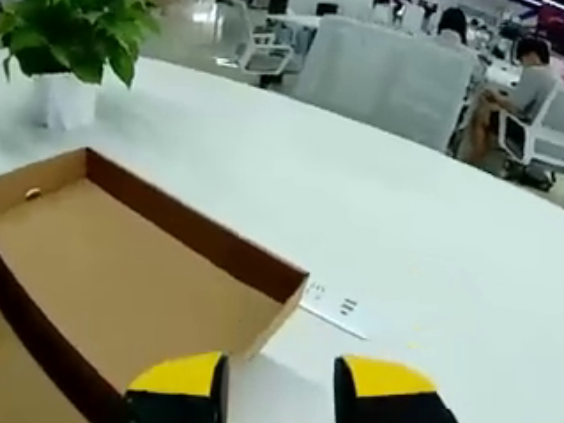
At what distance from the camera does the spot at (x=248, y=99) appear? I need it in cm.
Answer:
Maybe 95.7cm.
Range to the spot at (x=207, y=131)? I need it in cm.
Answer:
Roughly 74.9cm from the viewpoint.
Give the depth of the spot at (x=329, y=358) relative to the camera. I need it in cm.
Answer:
Roughly 35.6cm.
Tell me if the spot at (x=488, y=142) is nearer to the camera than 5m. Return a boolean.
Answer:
true
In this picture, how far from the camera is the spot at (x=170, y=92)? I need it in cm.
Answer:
Somewhere near 92.8cm.
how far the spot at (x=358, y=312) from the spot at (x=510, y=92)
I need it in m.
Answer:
I'd say 2.445m.
